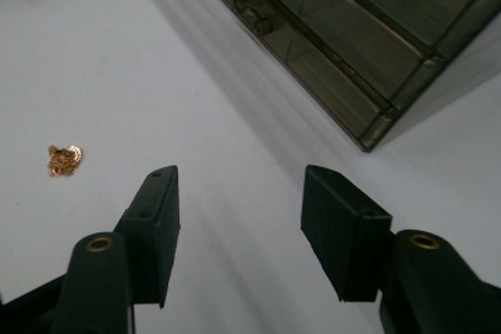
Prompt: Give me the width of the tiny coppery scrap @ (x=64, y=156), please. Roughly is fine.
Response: 18mm

